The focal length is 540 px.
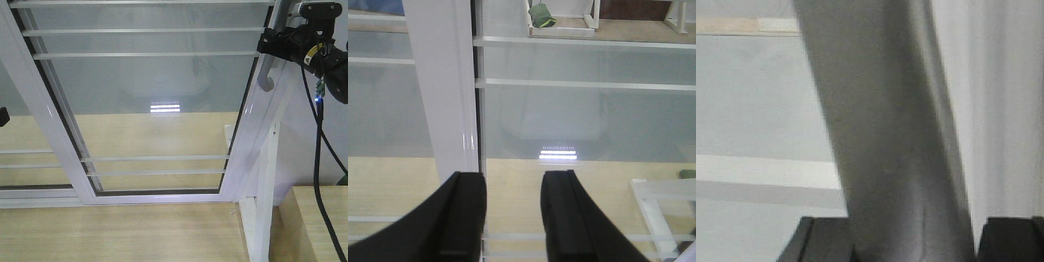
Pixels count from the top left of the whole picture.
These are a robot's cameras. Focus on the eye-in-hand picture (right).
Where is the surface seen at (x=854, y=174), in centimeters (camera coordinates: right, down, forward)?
(-0.2, 0.7, 8.3)

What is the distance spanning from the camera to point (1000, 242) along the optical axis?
0.311ft

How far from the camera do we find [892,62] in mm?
72

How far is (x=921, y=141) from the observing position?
0.079m

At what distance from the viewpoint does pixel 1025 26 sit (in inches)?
7.58

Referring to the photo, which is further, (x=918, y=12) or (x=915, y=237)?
(x=915, y=237)

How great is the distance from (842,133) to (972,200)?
0.160m

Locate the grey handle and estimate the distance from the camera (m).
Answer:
(903, 197), 0.085 m

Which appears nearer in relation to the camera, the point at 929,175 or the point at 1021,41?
the point at 929,175

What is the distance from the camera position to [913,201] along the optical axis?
85mm

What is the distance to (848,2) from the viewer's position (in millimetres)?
67

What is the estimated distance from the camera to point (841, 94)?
7.5 centimetres

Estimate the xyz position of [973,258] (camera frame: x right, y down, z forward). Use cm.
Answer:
(1.8, 2.3, 9.6)

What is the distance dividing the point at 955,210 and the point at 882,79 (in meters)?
0.027

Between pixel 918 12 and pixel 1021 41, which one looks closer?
pixel 918 12

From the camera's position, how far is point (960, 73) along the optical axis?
218mm

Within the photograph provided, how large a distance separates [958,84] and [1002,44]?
0.027 meters
